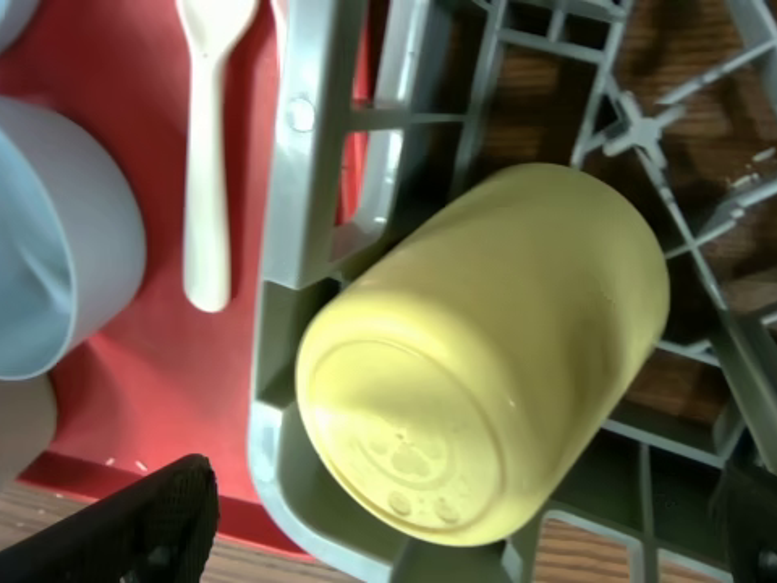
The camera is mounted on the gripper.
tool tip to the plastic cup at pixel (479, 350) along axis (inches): 0.3
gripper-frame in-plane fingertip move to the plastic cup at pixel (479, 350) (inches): 0.1 to the right / 0.9 up
